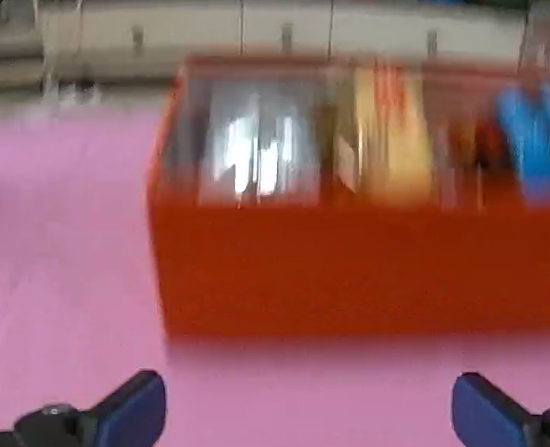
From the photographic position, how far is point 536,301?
0.295m

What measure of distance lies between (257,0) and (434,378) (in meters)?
1.362

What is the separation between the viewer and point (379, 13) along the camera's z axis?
4.945ft

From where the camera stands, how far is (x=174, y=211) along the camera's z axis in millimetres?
257

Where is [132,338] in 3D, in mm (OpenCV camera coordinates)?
(-82, 65, 326)

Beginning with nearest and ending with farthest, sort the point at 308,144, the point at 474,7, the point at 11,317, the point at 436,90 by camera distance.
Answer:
the point at 308,144, the point at 11,317, the point at 436,90, the point at 474,7

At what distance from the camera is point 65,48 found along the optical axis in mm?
1526

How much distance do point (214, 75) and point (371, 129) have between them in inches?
5.33

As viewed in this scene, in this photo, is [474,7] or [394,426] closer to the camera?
[394,426]

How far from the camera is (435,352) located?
0.318m

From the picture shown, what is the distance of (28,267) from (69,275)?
1.29 inches

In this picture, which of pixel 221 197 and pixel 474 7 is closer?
pixel 221 197

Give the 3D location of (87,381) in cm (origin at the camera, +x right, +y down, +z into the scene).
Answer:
(-10.2, 8.4, 29.9)

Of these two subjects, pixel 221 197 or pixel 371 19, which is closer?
pixel 221 197

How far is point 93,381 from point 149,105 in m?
1.325

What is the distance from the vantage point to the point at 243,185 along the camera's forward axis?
0.930 feet

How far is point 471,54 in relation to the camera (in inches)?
61.58

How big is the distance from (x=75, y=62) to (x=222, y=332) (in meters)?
1.451

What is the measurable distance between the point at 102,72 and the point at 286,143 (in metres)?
1.425

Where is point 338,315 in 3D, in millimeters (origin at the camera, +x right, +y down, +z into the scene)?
(32, 47, 295)

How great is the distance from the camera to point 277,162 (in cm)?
28.6

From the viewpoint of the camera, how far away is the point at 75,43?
1.519m

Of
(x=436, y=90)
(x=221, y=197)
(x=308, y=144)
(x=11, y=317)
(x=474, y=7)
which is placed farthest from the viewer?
(x=474, y=7)
